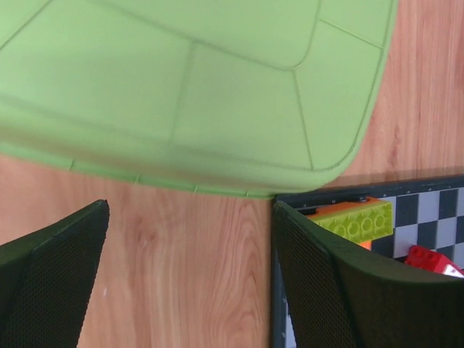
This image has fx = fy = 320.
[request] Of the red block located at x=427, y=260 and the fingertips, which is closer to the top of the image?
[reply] The fingertips are nearer the top of the image than the red block located at x=427, y=260.
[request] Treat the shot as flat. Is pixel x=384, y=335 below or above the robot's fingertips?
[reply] Pixel x=384, y=335 appears below the robot's fingertips in the shot.
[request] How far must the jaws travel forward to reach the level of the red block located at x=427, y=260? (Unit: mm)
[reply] Something like 66mm.
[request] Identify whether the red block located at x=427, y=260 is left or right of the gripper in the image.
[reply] It's right for the red block located at x=427, y=260.
